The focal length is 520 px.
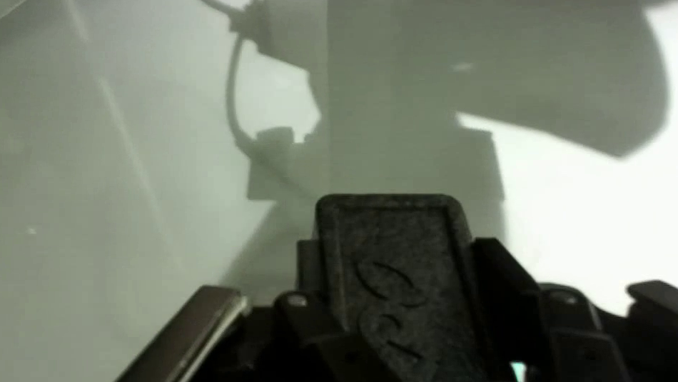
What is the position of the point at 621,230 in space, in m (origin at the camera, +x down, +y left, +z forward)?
(0.025, -0.176, 0.337)

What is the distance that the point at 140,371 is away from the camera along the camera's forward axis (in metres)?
0.093

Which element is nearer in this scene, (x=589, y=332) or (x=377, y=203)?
(x=589, y=332)

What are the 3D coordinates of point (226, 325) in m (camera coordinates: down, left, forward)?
(0.029, 0.024, 0.109)

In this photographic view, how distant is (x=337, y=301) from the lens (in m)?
0.142

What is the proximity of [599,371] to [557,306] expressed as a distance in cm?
3.0

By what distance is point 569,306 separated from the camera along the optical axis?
0.124 m

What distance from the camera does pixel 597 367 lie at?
0.095 meters

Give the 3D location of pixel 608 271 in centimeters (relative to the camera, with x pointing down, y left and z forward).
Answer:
(4.8, -15.9, 31.7)

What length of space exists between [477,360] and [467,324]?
0.033 feet

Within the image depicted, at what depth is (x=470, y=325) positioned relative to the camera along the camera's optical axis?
0.143 metres

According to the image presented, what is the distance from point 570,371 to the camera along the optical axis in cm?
9.4

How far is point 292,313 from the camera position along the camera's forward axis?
11.6 centimetres

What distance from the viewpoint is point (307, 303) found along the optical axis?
11.9 centimetres

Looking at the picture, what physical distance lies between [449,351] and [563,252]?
0.217m

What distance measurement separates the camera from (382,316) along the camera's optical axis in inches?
5.60

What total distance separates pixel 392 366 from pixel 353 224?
4.6cm

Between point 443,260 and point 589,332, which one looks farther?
point 443,260

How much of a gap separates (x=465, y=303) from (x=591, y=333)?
0.144ft
